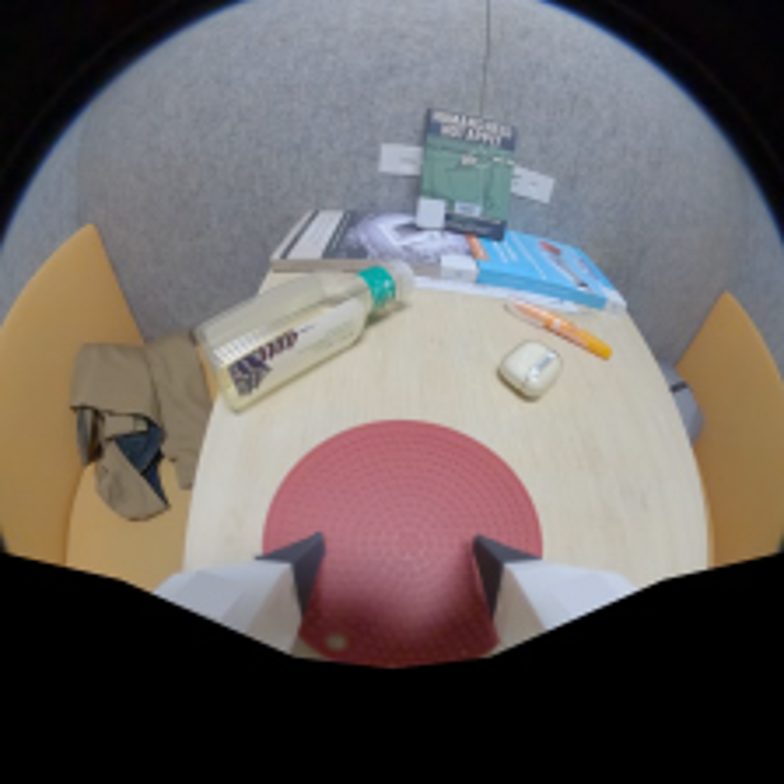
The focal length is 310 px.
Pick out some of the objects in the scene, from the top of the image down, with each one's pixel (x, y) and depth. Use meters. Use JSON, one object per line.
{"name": "green book", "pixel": [467, 159], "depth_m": 0.335}
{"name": "blue book", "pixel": [523, 260], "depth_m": 0.373}
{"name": "orange marker", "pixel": [523, 309], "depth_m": 0.312}
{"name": "clear plastic bottle", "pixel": [253, 348], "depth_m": 0.188}
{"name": "white earbud case", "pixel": [530, 369], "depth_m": 0.232}
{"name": "red round mat", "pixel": [400, 505], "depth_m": 0.178}

